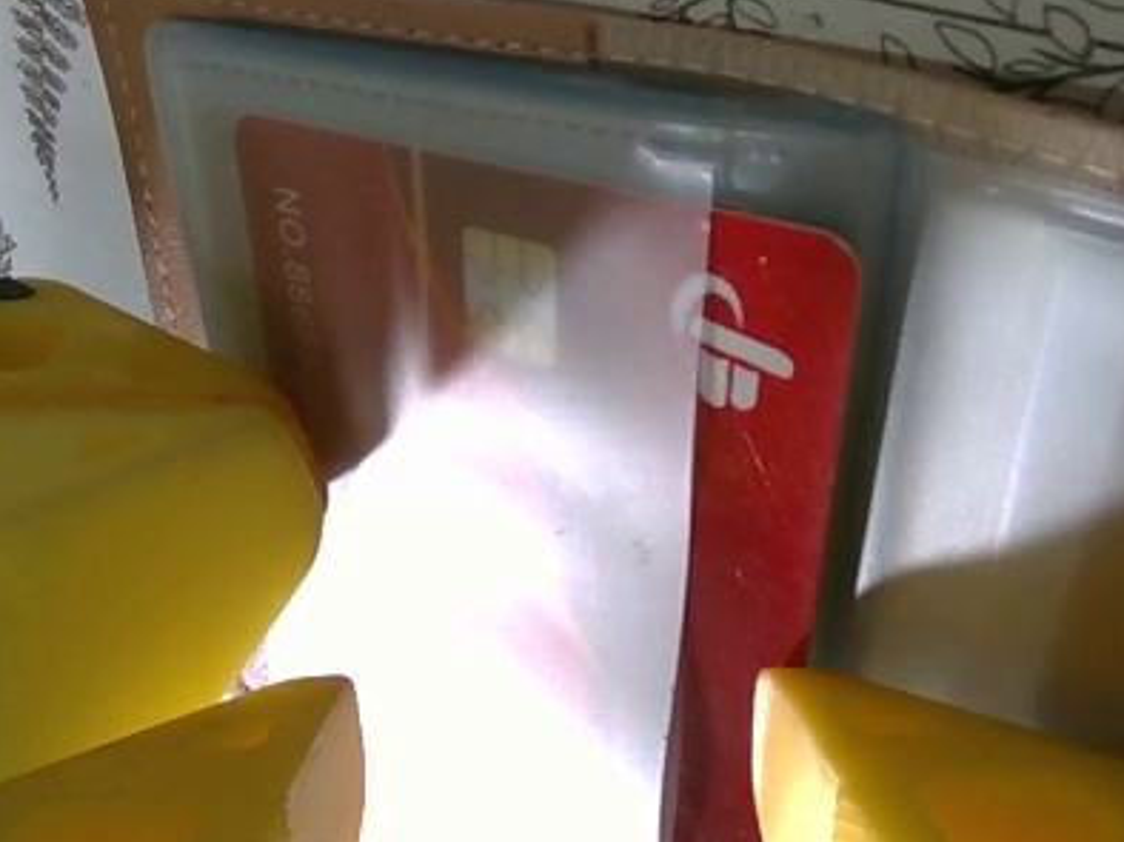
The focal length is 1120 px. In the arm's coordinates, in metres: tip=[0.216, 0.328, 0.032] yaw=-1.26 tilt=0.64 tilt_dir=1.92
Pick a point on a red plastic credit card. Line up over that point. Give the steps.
Red plastic credit card: pixel (771, 446)
Spot straight below the gripper: (662, 619)
Offset right in the image ≈ 0.010 m
Offset up in the image ≈ 0.024 m
Image right, in the arm's axes = (cos(yaw), sin(yaw)) = (cos(-1.26), sin(-1.26)) = (0.306, -0.952)
Image up, in the arm's axes = (-sin(yaw), cos(yaw)) = (0.952, 0.306)
Move = offset right * image right + offset up * image up = 0.010 * (0.306, -0.952) + 0.024 * (0.952, 0.306) = (0.026, -0.002) m
New position = tip + move = (0.216, 0.328) + (0.026, -0.002) = (0.242, 0.326) m
Distance to move = sqrt(0.026^2 + (-0.002)^2) = 0.026 m
Lined up before the move (within 0.02 m)? 0.026 >= 0.02, so no
